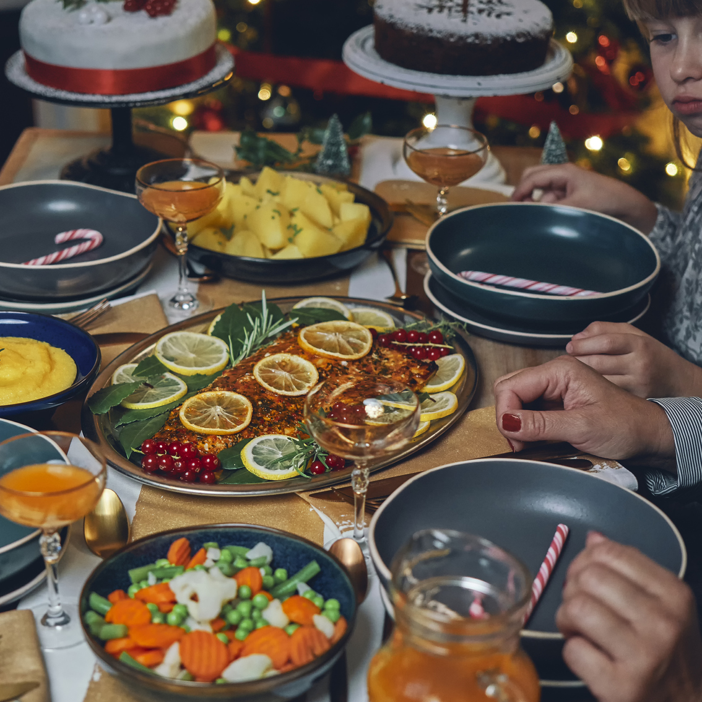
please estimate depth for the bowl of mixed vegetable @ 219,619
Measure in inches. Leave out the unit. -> 53.3
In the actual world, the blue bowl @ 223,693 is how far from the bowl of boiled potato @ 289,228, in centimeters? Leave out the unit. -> 77.5
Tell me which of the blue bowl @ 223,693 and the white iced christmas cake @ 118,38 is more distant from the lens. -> white iced christmas cake
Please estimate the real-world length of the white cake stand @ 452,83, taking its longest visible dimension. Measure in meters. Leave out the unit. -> 0.280
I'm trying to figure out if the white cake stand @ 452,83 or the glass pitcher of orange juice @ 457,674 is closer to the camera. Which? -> glass pitcher of orange juice
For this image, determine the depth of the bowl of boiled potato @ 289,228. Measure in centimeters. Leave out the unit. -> 193.2
